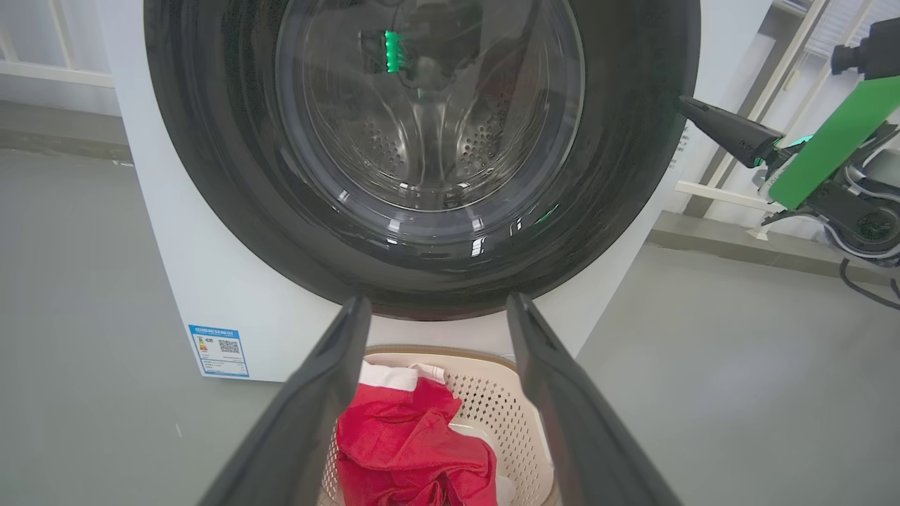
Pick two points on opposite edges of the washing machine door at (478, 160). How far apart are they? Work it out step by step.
True size ≈ 48.5 cm
Edge pixels: (181, 160), (673, 160)
Apparent size = 673 − 181 = 492 px
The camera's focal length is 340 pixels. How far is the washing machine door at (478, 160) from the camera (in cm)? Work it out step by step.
Distance from the camera = focal length × true size / apparent size = 340 × 48.5 / 492 = 33.5 cm
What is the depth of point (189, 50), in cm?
27.0
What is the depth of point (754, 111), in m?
1.352
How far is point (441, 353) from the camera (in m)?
0.529
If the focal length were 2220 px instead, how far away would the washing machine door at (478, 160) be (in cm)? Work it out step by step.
Distance from the camera = focal length × true size / apparent size = 2220 × 48.5 / 492 = 218.8 cm
